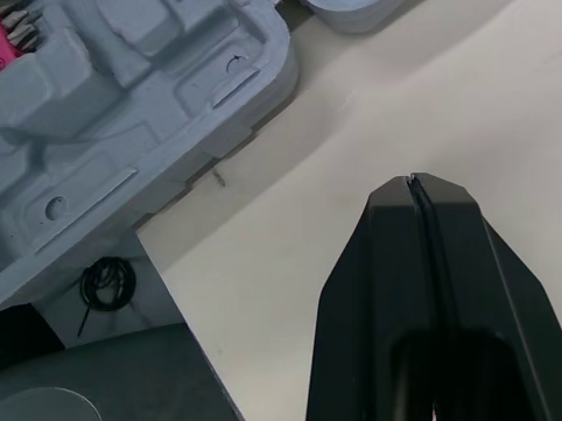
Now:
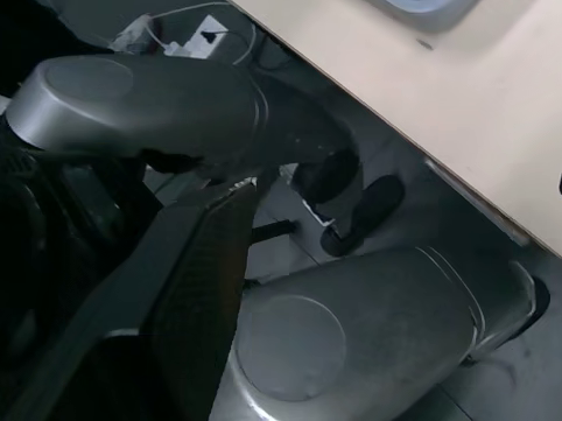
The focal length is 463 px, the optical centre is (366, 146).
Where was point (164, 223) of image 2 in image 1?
on the gripper
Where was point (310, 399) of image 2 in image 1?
out of view
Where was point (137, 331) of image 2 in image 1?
on the gripper
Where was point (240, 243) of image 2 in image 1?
on the gripper
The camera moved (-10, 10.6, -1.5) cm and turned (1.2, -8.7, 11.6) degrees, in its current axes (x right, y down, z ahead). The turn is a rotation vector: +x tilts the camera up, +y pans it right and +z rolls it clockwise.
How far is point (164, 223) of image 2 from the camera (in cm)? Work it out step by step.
Match in image 1: it moves with the camera, so can't triangulate
Depth ≈ 7.2 cm
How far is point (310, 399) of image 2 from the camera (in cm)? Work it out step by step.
Match in image 1: out of view, so can't triangulate
Depth ≈ 20.3 cm
